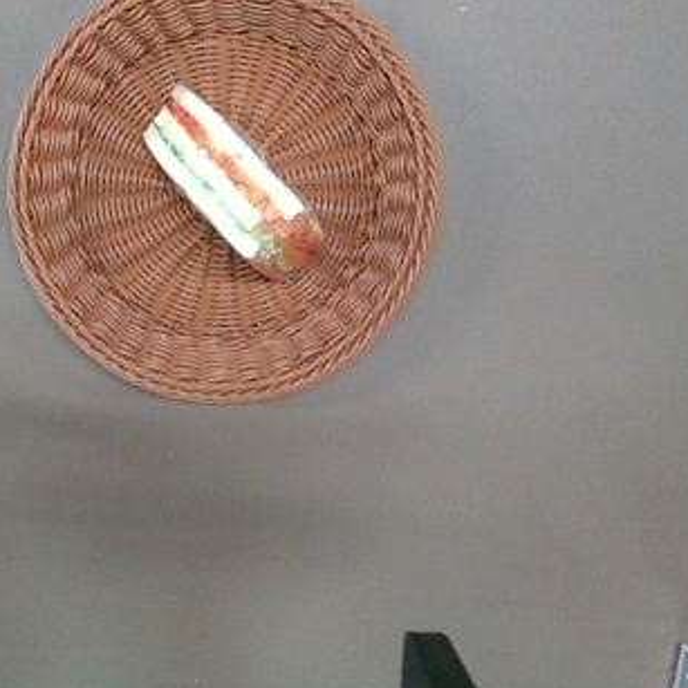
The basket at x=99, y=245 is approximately 0.29 metres in width.
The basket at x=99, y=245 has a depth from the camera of 0.64 metres.
